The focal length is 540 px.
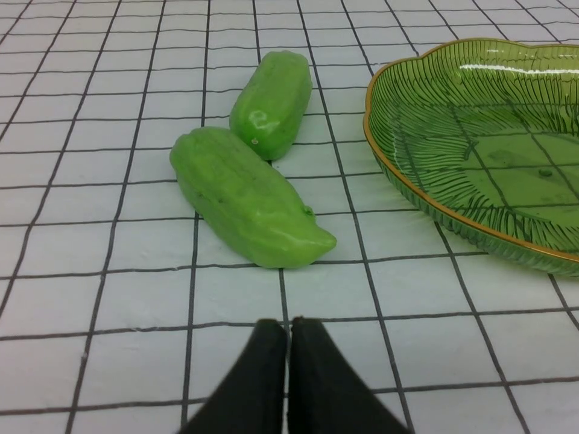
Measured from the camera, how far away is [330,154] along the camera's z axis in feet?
1.24

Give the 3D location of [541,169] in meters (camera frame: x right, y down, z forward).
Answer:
(0.167, -0.031, 0.367)

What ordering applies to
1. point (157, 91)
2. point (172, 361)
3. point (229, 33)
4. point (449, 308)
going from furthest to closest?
point (229, 33) > point (157, 91) > point (449, 308) > point (172, 361)

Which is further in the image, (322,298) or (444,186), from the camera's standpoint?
(444,186)

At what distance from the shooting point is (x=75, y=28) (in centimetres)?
52.4

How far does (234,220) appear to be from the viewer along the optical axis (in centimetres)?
28.0

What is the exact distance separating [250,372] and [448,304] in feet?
0.69

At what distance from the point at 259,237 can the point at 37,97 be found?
10.28 inches

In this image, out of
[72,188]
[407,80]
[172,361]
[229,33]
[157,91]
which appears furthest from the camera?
[229,33]

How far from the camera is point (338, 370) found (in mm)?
91

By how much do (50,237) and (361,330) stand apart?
0.18 m

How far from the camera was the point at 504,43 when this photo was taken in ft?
1.38

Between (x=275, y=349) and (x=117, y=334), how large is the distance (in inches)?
7.35

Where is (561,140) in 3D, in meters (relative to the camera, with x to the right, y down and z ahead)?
(0.194, -0.055, 0.395)

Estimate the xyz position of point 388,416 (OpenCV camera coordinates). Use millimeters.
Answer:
(14, 29, 79)

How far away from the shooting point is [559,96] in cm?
42.2

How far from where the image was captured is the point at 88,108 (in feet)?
1.36

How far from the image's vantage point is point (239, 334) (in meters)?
0.26

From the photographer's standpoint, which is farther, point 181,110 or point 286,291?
point 181,110

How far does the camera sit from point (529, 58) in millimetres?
421

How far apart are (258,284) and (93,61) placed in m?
0.29

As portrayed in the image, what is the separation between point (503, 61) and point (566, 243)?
0.17m

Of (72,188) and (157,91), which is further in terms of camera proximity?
(157,91)
